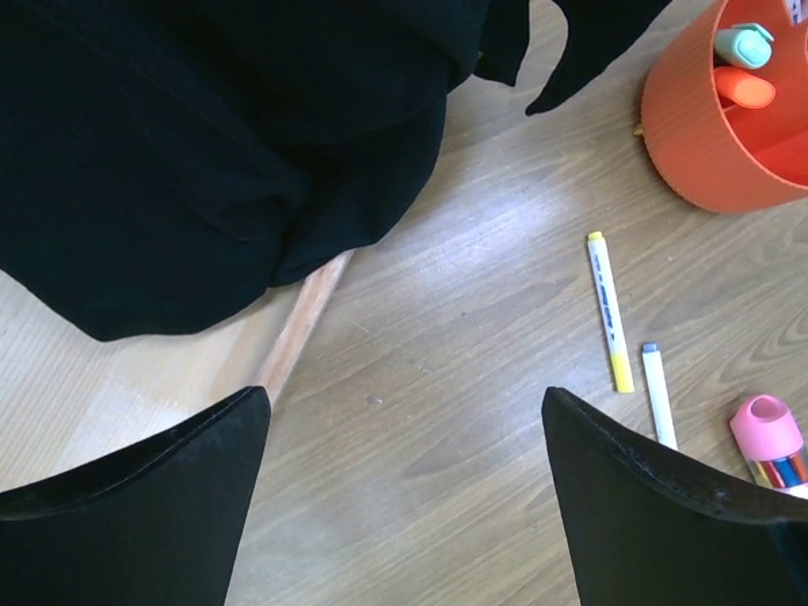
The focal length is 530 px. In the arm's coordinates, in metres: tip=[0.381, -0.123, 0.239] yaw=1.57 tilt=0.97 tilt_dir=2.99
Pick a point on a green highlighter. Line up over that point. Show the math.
Green highlighter: at (743, 46)
Going straight down, the gripper lands at: (350, 384)
Error right in the picture ~ 0.206 m
Error up in the picture ~ 0.186 m
Picture right, in the arm's axes = (cos(yaw), sin(yaw)) = (cos(1.57), sin(1.57)) = (0.001, 1.000)
Picture up, in the arm's axes = (-sin(yaw), cos(yaw)) = (-1.000, 0.001)
Move = error right * picture right + error up * picture up = 0.206 * (0.001, 1.000) + 0.186 * (-1.000, 0.001) = (-0.186, 0.206) m
Target = tip + move = (0.381, -0.123) + (-0.186, 0.206) = (0.195, 0.083) m
Length of the move = sqrt((-0.186)**2 + 0.206**2) = 0.278 m
Already lined up (within 0.02 m)? 0.278 >= 0.02, so no
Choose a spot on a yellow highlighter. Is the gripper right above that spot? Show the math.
Yellow highlighter: at (602, 271)
Going straight down, the gripper lands at: (350, 384)
Error right in the picture ~ 0.185 m
Error up in the picture ~ 0.081 m
Picture right, in the arm's axes = (cos(yaw), sin(yaw)) = (cos(1.57), sin(1.57)) = (0.001, 1.000)
Picture up, in the arm's axes = (-sin(yaw), cos(yaw)) = (-1.000, 0.001)
Move = error right * picture right + error up * picture up = 0.185 * (0.001, 1.000) + 0.081 * (-1.000, 0.001) = (-0.081, 0.185) m
Target = tip + move = (0.381, -0.123) + (-0.081, 0.185) = (0.300, 0.062) m
Length of the move = sqrt((-0.081)**2 + 0.185**2) = 0.202 m
Lined up (within 0.02 m)? 0.202 >= 0.02, so no
